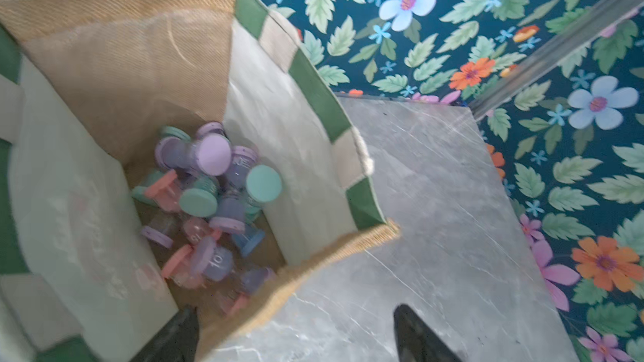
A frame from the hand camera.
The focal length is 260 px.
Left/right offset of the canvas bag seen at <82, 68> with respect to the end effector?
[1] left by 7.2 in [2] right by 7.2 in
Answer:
1
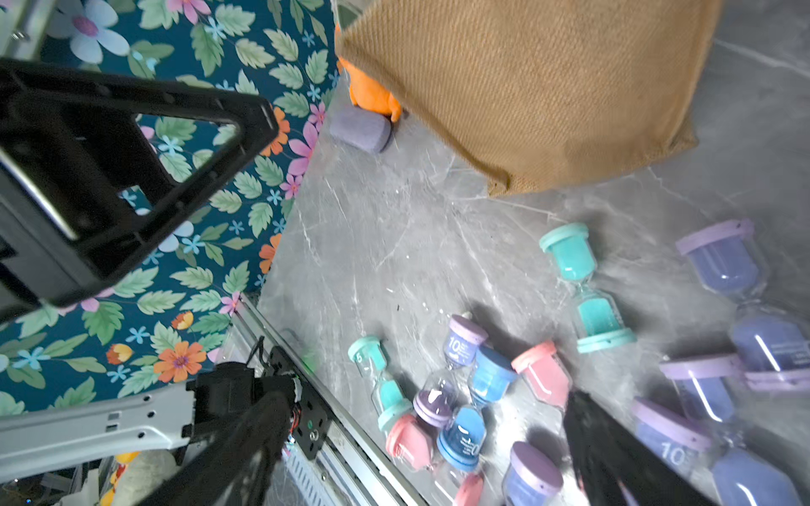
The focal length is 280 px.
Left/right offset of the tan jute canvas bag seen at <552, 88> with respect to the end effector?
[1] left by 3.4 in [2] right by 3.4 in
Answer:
2
